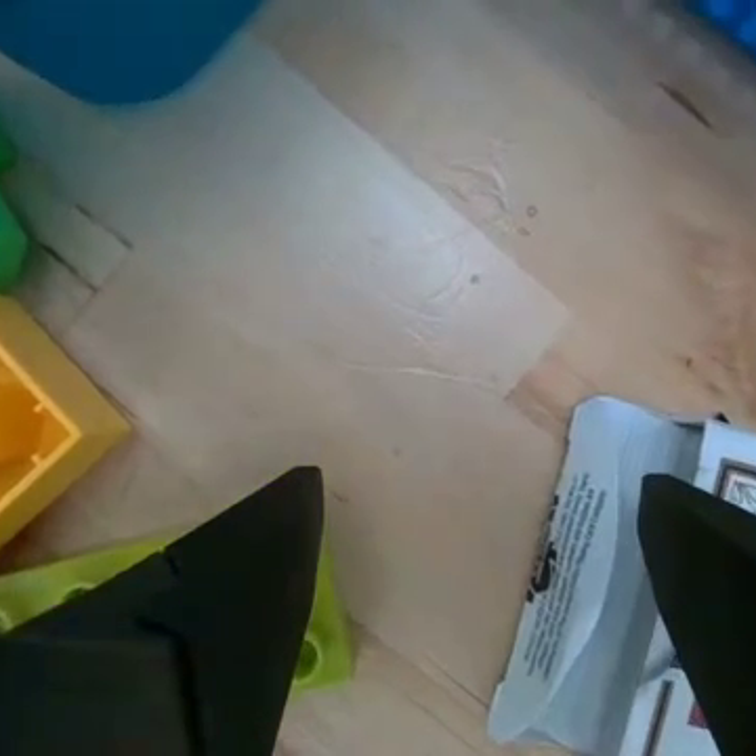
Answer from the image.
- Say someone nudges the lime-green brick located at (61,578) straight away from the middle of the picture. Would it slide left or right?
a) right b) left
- b
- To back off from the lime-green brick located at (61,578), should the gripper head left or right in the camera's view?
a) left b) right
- b
